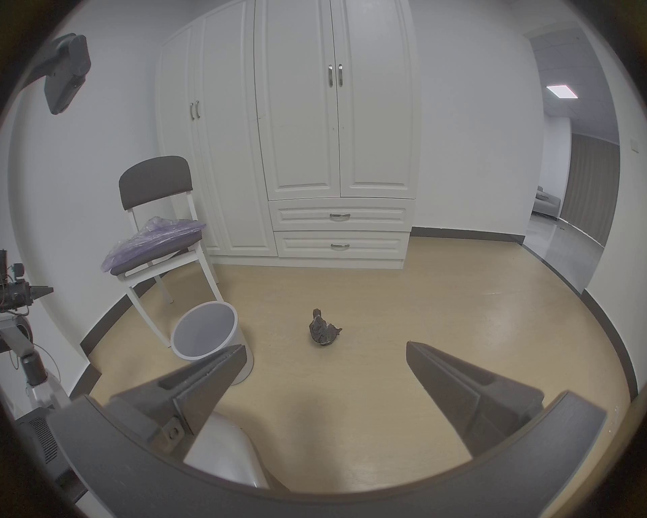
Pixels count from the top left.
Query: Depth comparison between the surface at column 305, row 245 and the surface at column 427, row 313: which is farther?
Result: the surface at column 305, row 245
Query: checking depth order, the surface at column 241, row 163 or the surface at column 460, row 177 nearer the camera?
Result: the surface at column 241, row 163
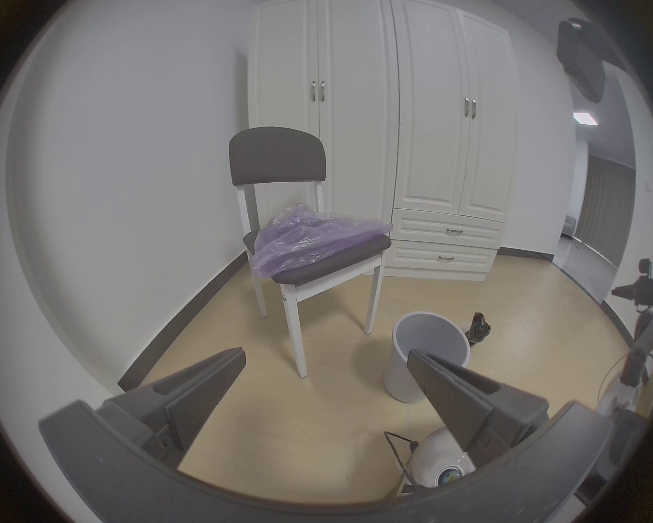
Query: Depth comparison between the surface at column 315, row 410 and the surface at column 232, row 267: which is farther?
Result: the surface at column 232, row 267
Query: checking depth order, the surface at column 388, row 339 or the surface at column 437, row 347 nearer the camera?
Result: the surface at column 437, row 347
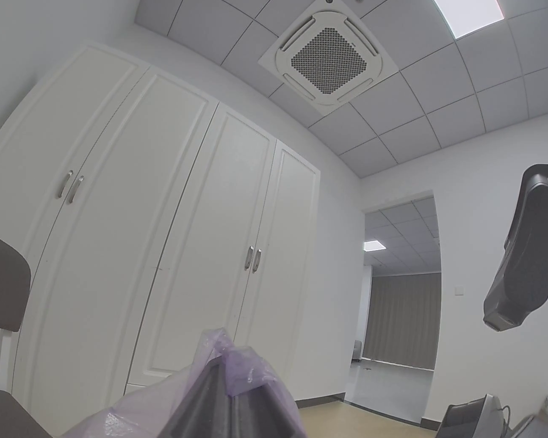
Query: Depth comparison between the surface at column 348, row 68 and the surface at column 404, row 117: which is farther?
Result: the surface at column 404, row 117
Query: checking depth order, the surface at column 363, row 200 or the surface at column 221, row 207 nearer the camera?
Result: the surface at column 221, row 207
